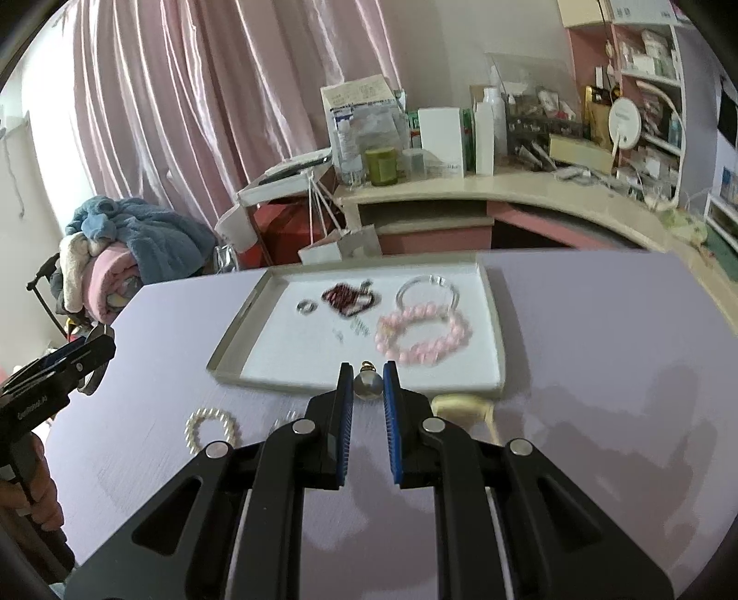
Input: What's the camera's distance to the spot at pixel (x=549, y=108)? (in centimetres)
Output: 64.7
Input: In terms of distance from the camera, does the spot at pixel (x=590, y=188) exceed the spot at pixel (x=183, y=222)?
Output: no
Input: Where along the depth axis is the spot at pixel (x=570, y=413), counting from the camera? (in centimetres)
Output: 18.6
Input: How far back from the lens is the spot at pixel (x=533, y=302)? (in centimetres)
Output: 29.3
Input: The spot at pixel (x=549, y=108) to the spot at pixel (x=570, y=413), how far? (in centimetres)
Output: 97.6
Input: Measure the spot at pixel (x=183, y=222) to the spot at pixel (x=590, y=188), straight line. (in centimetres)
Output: 148.9
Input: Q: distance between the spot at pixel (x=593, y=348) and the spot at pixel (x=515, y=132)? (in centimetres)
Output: 79.8
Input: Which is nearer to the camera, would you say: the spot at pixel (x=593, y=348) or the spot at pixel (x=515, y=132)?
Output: spot at pixel (x=593, y=348)
